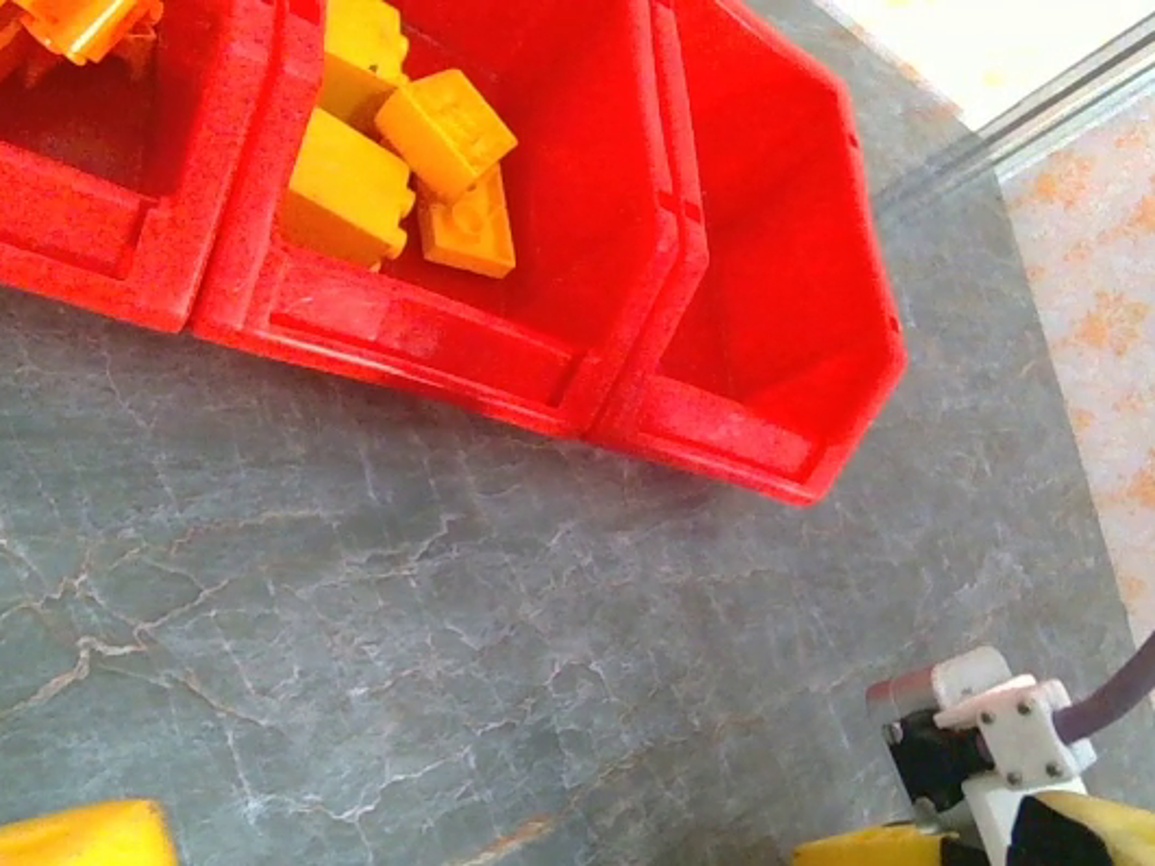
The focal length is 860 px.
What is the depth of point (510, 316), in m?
0.302
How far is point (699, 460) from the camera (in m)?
0.302
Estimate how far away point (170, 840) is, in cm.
19.4
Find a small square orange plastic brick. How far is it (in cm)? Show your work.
Pixel: (438, 120)
Endpoints: (408, 86), (481, 174)
Span in the image = sqrt((481 - 408)^2 + (174 - 86)^2) = 114 px
True span: about 3.2 cm
Depth = focal length * true span / span in the image = 860 * 3.2 / 114 = 24.1 cm
